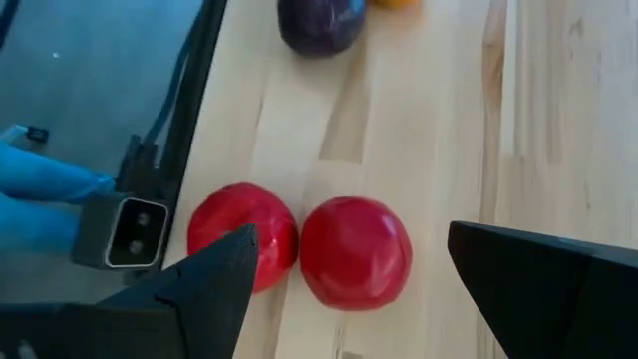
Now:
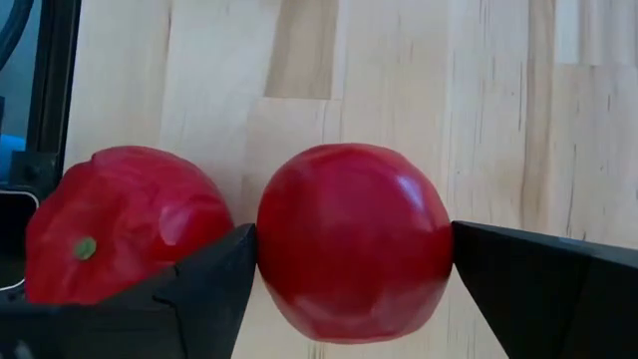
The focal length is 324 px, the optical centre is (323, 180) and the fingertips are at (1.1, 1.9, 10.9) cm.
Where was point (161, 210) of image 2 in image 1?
[270, 221]
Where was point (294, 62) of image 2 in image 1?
[340, 138]
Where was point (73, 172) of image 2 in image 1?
[219, 195]
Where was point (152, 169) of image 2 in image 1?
[262, 197]
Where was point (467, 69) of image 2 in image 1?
[446, 152]
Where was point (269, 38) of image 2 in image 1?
[325, 121]
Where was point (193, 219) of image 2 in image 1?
[285, 228]
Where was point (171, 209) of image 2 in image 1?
[275, 221]
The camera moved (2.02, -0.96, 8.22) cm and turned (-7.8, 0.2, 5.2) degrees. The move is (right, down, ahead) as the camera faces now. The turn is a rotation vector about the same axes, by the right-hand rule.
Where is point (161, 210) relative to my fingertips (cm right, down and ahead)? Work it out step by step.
In image 1: (270, 221)
Lens distortion: small
Corrected for the turn = (270, 221) rotated by (7.8, -0.2, -5.2) degrees = (271, 181)
Shift in x = 271 - 161 = 110 px
Pixels from centre = 271 - 323 = -52 px
Depth = (focal length * move right - pixels from centre * move ahead) / shift = (324 * 2.02 - (-52) * 8.22) / 110 = (654.48 - (-427.44)) / 110 = 1081.92 / 110 = 9.8 cm
Right of the camera = (x - centre x) * depth / focal length = (161 - 323) * 9.8 / 324 = -4.9 cm
Down from the camera = (y - centre y) * depth / focal length = (210 - 180) * 9.8 / 324 = 0.9 cm
From the fingertips = (right, down, depth) - fingertips = (-4.9, 0.9, 9.8) - (1.1, 1.9, 10.9) = (-6.0, -1.0, -1.1) cm
Would closing now pinch that exact spot? no
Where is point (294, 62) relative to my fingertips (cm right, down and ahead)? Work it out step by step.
In image 1: (340, 138)
Lens distortion: small
Corrected for the turn = (340, 138) rotated by (7.8, -0.2, -5.2) degrees = (333, 91)
Shift in x = 333 - 294 = 39 px
Pixels from centre = 333 - 323 = 10 px
Depth = (focal length * move right - pixels from centre * move ahead) / shift = (324 * 2.02 - 10 * 8.22) / 39 = (654.48 - 82.2) / 39 = 572.28 / 39 = 14.7 cm
Right of the camera = (x - centre x) * depth / focal length = (294 - 323) * 14.7 / 324 = -1.3 cm
Down from the camera = (y - centre y) * depth / focal length = (62 - 180) * 14.7 / 324 = -5.4 cm
From the fingertips = (right, down, depth) - fingertips = (-1.3, -5.4, 14.7) - (1.1, 1.9, 10.9) = (-2.4, -7.3, 3.8) cm
Would closing now pinch that exact spot? no
